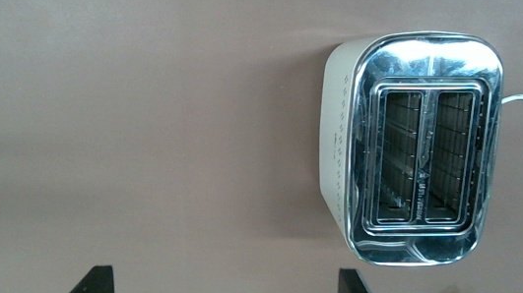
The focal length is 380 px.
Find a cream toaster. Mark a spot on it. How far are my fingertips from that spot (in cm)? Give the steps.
Where the fingertips would meet: at (229, 276), depth ~ 16.4 cm
Cream toaster: at (420, 146), depth ~ 38.6 cm
Ahead = object depth - fingertip depth = 38.6 - 16.4 = 22.2 cm
Right of the fingertips ~ 17.9 cm
Down from the fingertips ~ -5.1 cm
Straight-line distance = sqrt(ahead**2 + right**2 + down**2) = sqrt(22.2**2 + 17.9**2 + (-5.1)**2) = 29.0 cm
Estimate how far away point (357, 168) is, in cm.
39.4
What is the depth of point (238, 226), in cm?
59.3
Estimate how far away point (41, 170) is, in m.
0.567
